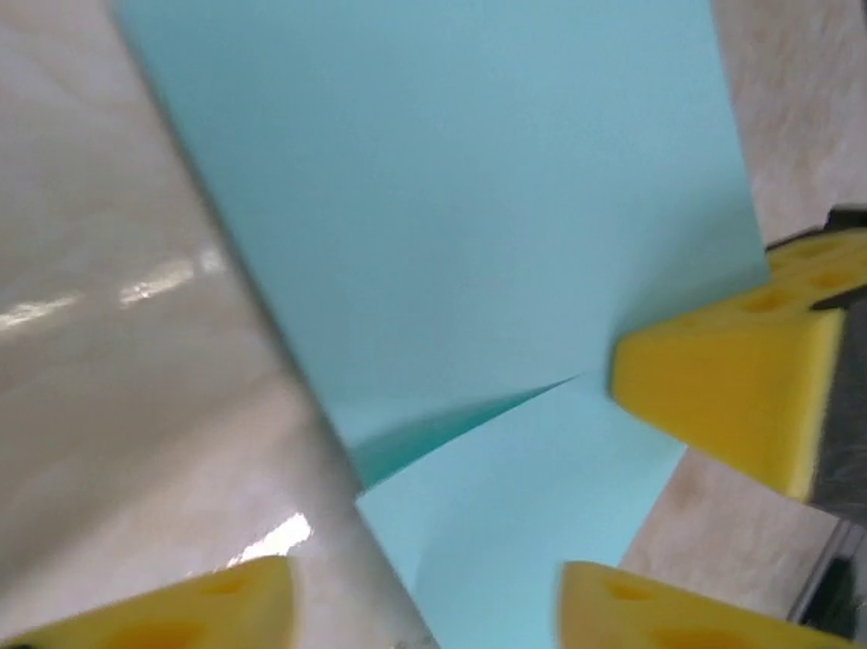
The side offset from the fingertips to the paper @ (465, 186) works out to 0.7 cm to the right.
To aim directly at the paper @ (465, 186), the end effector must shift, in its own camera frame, up.
